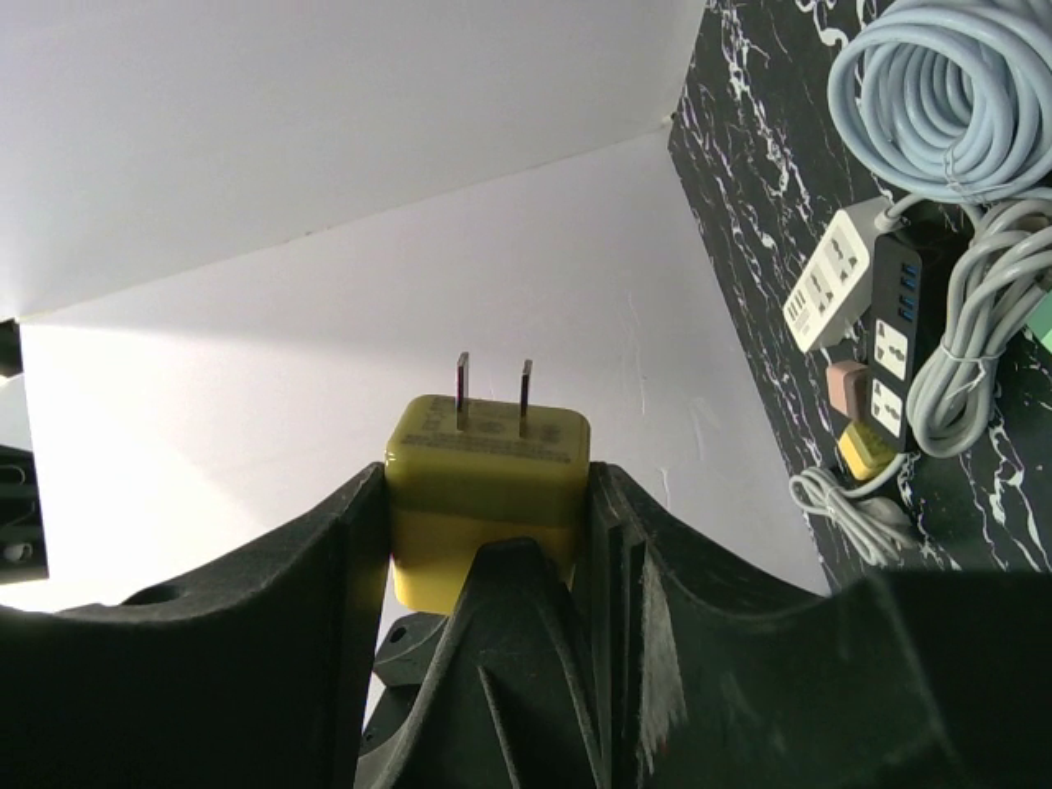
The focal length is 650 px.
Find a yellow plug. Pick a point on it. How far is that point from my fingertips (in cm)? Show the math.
Where the fingertips would meet: pixel (491, 473), depth ≈ 14.9 cm
Yellow plug: pixel (480, 472), depth ≈ 12.5 cm
Ahead = object depth - fingertip depth = 12.5 - 14.9 = -2.4 cm
Right of the fingertips ≈ -0.1 cm
Down from the fingertips ≈ -0.3 cm
Total distance = sqrt(ahead^2 + right^2 + down^2) = sqrt((-2.4)^2 + (-0.1)^2 + (-0.3)^2) = 2.4 cm
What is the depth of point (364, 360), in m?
0.86
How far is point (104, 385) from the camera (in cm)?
87.9
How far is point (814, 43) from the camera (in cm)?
47.5
